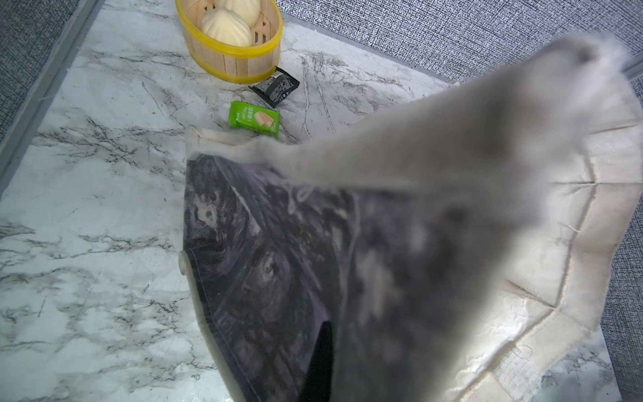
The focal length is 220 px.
| width of the green packet at (248, 116) | 43 mm. |
| distance from camera to the yellow round basket | 368 mm. |
